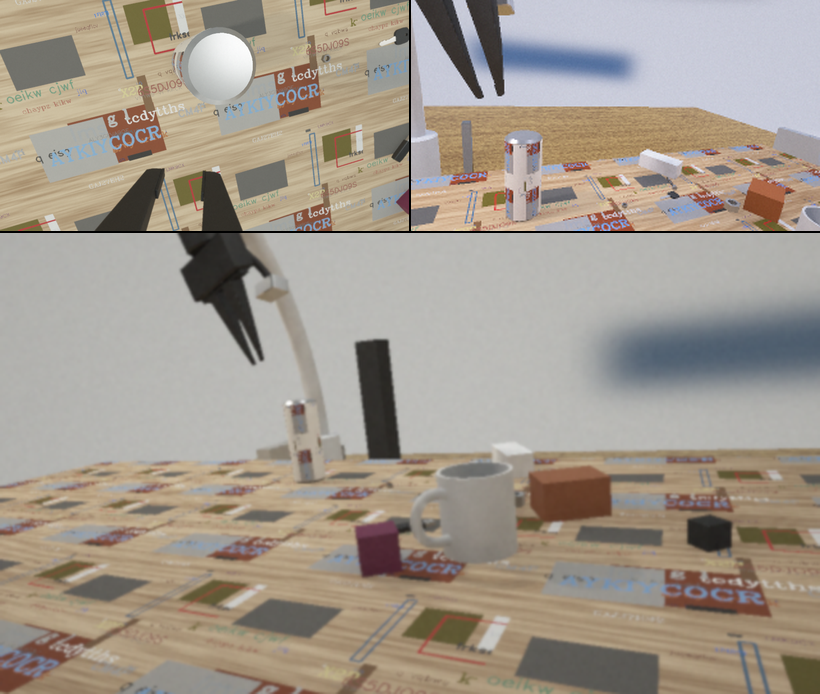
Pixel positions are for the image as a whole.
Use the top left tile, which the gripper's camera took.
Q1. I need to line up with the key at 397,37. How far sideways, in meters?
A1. right: 0.258m

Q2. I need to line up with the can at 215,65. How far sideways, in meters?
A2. right: 0.014m

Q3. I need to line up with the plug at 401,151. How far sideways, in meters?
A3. right: 0.298m

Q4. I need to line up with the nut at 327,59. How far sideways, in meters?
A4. right: 0.161m

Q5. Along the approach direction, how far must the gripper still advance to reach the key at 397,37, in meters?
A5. ~0.266m

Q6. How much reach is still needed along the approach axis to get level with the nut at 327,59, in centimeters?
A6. ~24.1cm

